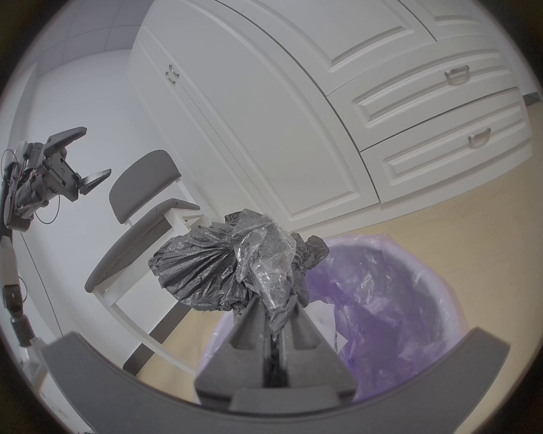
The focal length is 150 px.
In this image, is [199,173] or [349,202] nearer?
[349,202]

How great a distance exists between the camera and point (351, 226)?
20.42 inches

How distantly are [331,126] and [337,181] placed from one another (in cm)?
17.2

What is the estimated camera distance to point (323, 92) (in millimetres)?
317

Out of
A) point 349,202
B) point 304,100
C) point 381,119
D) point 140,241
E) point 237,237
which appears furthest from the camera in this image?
point 349,202

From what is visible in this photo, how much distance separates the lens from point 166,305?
0.649 metres

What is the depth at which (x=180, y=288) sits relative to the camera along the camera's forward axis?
0.080 m

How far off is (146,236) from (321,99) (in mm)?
554

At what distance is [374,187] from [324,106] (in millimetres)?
288

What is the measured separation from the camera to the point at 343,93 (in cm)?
29.4

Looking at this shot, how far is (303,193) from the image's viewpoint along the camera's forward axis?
533mm

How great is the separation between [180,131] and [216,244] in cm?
83.9

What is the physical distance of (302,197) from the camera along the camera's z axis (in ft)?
1.788

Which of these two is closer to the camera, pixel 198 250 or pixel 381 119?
pixel 198 250

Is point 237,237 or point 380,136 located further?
point 380,136

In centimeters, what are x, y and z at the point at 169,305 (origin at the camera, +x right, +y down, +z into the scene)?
(-58.8, 51.2, 66.1)

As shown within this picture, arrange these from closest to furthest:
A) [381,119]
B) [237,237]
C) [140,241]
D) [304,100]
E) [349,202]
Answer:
[237,237] → [140,241] → [381,119] → [304,100] → [349,202]

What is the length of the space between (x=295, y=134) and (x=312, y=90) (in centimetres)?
14.2

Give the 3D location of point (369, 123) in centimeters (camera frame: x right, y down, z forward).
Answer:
(26.5, -25.2, 30.8)

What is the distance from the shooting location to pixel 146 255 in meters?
0.256

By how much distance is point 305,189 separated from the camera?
1.706 feet

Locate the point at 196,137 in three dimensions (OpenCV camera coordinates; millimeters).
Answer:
(-360, -382, 604)

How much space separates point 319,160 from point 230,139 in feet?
1.175
